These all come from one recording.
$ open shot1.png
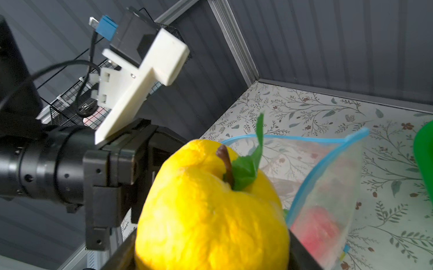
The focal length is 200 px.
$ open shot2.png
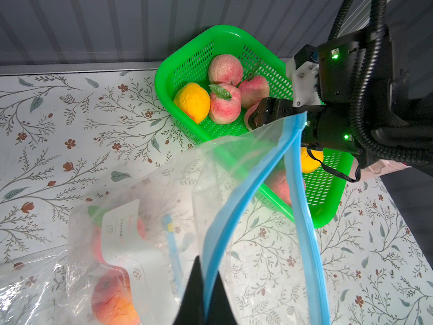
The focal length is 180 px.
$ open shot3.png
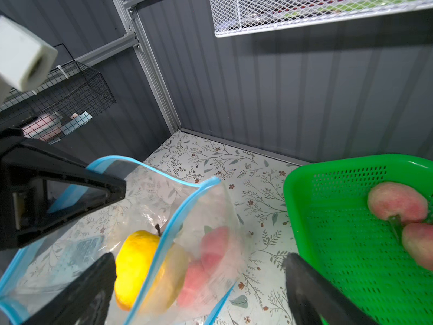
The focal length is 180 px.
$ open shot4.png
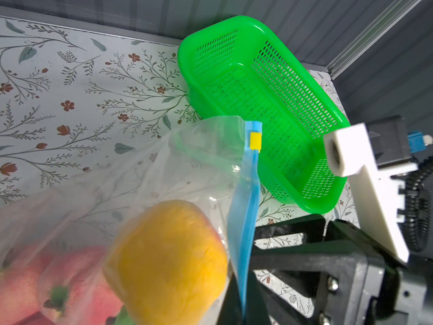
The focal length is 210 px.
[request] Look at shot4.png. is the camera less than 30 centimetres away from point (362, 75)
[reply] No
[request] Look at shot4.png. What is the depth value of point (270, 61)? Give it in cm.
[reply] 48.3 centimetres
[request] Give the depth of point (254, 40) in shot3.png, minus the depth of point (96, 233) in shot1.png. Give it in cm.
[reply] 30.3 centimetres
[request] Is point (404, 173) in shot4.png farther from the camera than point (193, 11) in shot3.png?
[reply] No
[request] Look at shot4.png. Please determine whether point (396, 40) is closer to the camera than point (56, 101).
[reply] No
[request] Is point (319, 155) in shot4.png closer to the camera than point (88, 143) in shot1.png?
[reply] No
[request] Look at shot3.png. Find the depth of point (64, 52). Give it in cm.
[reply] 48.1 centimetres
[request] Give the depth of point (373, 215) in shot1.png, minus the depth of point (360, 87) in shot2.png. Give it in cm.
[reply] 16.7 centimetres
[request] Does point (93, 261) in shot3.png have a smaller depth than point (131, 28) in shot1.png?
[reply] No
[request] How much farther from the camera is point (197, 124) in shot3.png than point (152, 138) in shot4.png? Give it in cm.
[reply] 39.6 centimetres
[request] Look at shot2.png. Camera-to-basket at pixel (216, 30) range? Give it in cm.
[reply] 36.4 centimetres
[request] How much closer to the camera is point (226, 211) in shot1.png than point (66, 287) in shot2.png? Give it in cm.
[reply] 17.2 centimetres
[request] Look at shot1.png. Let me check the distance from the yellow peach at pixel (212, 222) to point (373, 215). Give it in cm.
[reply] 39.7 centimetres
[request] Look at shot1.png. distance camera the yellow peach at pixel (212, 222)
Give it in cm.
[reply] 6.7 centimetres
